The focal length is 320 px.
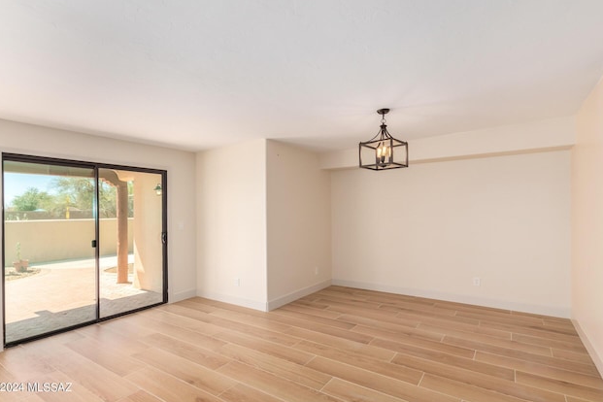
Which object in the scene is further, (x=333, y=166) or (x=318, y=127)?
(x=333, y=166)

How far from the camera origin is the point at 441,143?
4554 mm

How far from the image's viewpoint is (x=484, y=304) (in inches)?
184

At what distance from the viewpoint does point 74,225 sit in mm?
4017

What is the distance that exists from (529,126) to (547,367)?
2.71 metres

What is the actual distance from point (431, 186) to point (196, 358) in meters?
4.11

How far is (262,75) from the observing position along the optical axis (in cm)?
244

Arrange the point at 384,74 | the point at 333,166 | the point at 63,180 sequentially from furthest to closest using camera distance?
1. the point at 333,166
2. the point at 63,180
3. the point at 384,74

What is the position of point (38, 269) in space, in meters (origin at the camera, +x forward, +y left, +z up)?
(3.73, 3.10, -0.80)

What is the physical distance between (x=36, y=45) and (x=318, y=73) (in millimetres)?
1826

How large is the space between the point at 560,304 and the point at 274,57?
4.72 m

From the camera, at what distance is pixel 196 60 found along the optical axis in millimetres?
2179

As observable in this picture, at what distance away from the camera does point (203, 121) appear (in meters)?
3.66

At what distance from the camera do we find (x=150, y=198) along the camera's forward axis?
4.95 metres

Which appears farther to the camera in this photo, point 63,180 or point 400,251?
point 400,251

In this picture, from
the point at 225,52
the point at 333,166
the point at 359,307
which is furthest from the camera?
the point at 333,166

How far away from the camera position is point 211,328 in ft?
12.9

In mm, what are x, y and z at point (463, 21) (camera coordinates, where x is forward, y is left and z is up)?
(1764, -902, 997)

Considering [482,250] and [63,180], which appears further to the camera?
[482,250]

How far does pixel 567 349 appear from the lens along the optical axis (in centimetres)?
323

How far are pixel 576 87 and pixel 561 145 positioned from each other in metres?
1.24

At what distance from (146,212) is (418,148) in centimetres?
427

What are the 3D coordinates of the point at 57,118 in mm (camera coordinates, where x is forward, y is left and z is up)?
(3413, 2633, 887)
